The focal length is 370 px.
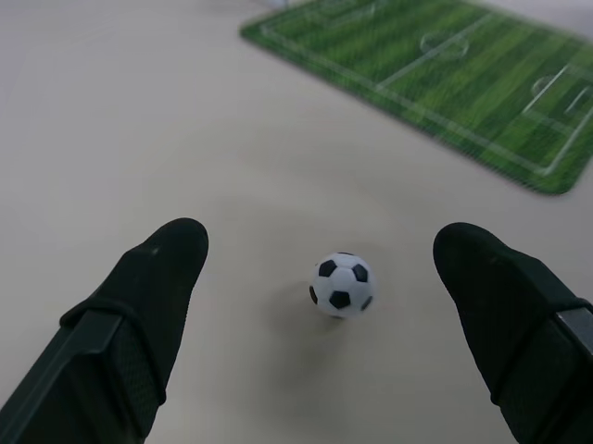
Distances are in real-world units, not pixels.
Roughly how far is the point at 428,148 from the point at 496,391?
143mm

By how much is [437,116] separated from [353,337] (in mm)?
148

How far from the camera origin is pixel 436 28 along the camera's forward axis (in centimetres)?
28.7

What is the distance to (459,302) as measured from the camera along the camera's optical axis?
0.305 ft

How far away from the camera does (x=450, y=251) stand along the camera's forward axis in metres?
0.098

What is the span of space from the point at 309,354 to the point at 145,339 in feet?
0.213

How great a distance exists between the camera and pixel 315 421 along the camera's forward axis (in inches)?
4.09

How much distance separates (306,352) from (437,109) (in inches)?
6.56

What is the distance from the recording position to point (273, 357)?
4.64 inches

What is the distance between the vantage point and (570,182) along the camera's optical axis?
0.577 feet

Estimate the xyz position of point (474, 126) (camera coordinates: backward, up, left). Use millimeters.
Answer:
(-204, 55, -100)

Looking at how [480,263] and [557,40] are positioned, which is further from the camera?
[557,40]

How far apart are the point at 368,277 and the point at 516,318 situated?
0.053 meters

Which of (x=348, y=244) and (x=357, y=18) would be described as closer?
(x=348, y=244)

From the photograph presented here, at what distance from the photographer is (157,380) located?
2.80 inches

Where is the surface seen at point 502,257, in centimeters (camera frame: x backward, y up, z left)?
(-7.7, -0.7, -4.4)

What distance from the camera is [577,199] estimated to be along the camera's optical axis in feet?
0.557

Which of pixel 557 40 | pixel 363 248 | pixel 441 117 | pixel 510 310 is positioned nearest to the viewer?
pixel 510 310

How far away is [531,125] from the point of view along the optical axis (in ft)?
0.675

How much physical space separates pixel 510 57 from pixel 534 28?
6.2 cm

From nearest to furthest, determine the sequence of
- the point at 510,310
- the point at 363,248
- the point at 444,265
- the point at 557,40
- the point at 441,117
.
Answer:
the point at 510,310 < the point at 444,265 < the point at 363,248 < the point at 441,117 < the point at 557,40

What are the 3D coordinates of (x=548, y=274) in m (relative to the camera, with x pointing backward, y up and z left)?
(-0.070, -0.010, -0.049)
